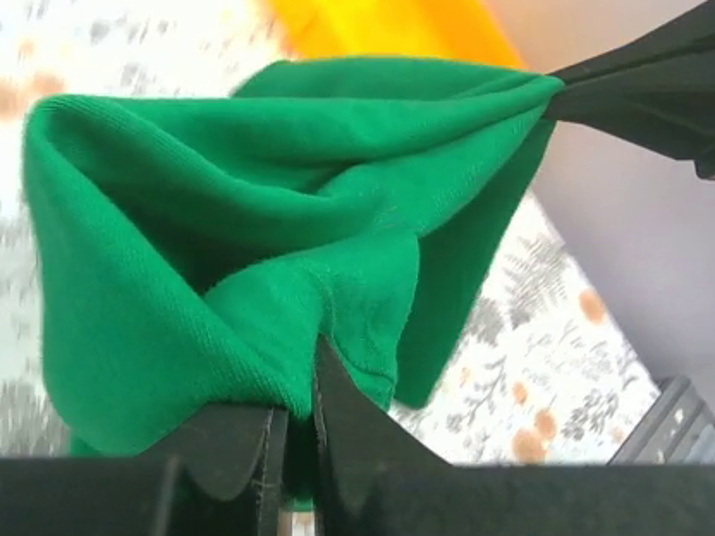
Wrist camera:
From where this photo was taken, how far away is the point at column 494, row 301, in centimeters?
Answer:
68.0 cm
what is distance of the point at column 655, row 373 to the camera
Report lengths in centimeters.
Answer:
80.4 cm
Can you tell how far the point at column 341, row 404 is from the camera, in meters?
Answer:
0.099 m
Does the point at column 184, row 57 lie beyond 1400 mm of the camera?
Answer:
no
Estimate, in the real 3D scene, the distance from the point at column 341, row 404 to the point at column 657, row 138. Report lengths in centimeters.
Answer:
25.2 cm
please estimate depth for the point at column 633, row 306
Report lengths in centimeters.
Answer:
81.1 cm
